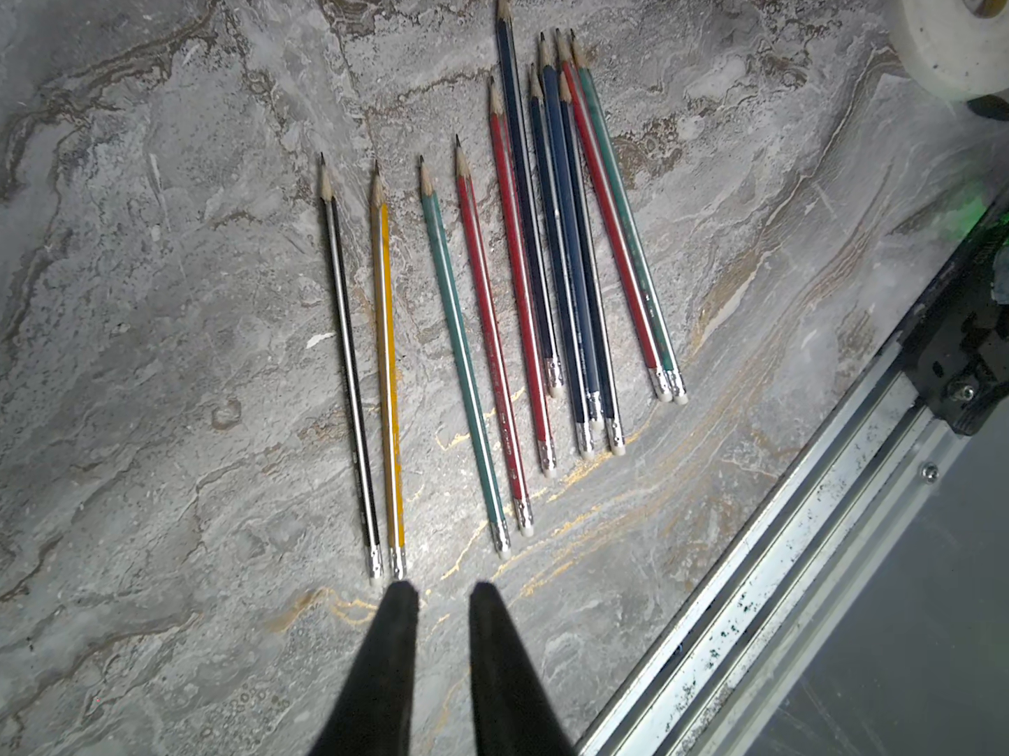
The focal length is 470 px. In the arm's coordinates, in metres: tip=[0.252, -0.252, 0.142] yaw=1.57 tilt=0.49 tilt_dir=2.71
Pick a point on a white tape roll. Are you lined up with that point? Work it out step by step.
White tape roll: at (970, 17)
Going straight down, the gripper lands at: (389, 456)
Gap right in the image ~ 0.340 m
Gap up in the image ~ 0.227 m
Image right, in the arm's axes = (cos(yaw), sin(yaw)) = (cos(1.57), sin(1.57)) = (0.001, 1.000)
Image up, in the arm's axes = (-sin(yaw), cos(yaw)) = (-1.000, 0.001)
Move = gap right * image right + gap up * image up = 0.340 * (0.001, 1.000) + 0.227 * (-1.000, 0.001) = (-0.227, 0.340) m
New position = tip + move = (0.252, -0.252) + (-0.227, 0.340) = (0.025, 0.088) m
Distance to move = sqrt((-0.227)**2 + 0.340**2) = 0.409 m
Lined up (within 0.02 m)? 0.409 >= 0.02, so no
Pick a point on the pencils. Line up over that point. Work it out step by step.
Pencils: at (521, 279)
Going straight down, the gripper lands at: (389, 456)
Gap right in the image ~ 0.065 m
Gap up in the image ~ 0.078 m
Image right, in the arm's axes = (cos(yaw), sin(yaw)) = (cos(1.57), sin(1.57)) = (0.001, 1.000)
Image up, in the arm's axes = (-sin(yaw), cos(yaw)) = (-1.000, 0.001)
Move = gap right * image right + gap up * image up = 0.065 * (0.001, 1.000) + 0.078 * (-1.000, 0.001) = (-0.078, 0.065) m
New position = tip + move = (0.252, -0.252) + (-0.078, 0.065) = (0.174, -0.187) m
Distance to move = sqrt((-0.078)**2 + 0.065**2) = 0.102 m
Lined up to begin with (within 0.02 m)? 0.102 >= 0.02, so no
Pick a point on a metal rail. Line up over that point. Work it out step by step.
Metal rail: at (804, 568)
Going straight down, the gripper lands at: (389, 456)
Gap right in the image ~ 0.250 m
Gap up in the image ~ -0.079 m
Image right, in the arm's axes = (cos(yaw), sin(yaw)) = (cos(1.57), sin(1.57)) = (0.001, 1.000)
Image up, in the arm's axes = (-sin(yaw), cos(yaw)) = (-1.000, 0.001)
Move = gap right * image right + gap up * image up = 0.250 * (0.001, 1.000) + (-0.079) * (-1.000, 0.001) = (0.079, 0.250) m
New position = tip + move = (0.252, -0.252) + (0.079, 0.250) = (0.331, -0.002) m
Distance to move = sqrt(0.079**2 + 0.250**2) = 0.262 m
Lined up to begin with (within 0.02 m)? 0.262 >= 0.02, so no
